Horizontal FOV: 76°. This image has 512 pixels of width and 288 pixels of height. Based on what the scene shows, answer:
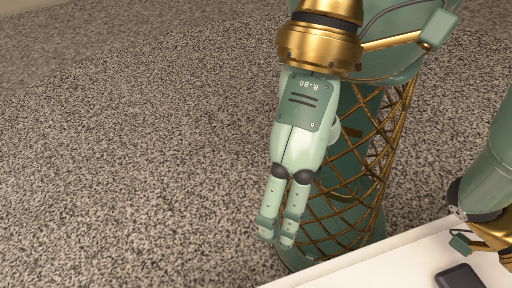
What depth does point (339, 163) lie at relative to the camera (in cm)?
98.3

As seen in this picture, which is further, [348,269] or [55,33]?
[55,33]

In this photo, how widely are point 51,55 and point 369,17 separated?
2.385 metres

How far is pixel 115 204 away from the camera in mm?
1434

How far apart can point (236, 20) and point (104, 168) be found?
133.7cm

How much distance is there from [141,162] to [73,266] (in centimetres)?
51.0

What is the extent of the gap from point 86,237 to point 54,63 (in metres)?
1.350

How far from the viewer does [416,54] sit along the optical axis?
492 millimetres

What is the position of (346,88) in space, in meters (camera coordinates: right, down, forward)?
(0.209, -0.128, 0.761)

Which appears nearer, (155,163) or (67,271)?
(67,271)

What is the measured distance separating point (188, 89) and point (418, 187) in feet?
4.153

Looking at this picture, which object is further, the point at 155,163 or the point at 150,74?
the point at 150,74

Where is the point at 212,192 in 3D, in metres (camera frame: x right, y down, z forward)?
(-0.189, 0.210, 1.431)

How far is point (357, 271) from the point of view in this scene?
478mm

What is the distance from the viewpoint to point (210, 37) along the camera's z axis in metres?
2.175

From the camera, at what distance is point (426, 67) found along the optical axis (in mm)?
1814

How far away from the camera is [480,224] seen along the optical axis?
0.360 meters

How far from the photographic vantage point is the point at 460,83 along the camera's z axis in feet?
5.627

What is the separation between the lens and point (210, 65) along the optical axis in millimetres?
1989

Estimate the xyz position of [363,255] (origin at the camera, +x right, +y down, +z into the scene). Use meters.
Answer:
(0.162, 0.169, 0.499)

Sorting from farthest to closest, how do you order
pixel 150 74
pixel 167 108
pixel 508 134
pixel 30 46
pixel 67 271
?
pixel 30 46, pixel 150 74, pixel 167 108, pixel 67 271, pixel 508 134

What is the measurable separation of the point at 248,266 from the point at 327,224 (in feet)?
1.148

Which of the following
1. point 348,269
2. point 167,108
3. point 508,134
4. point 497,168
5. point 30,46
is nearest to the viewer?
point 508,134
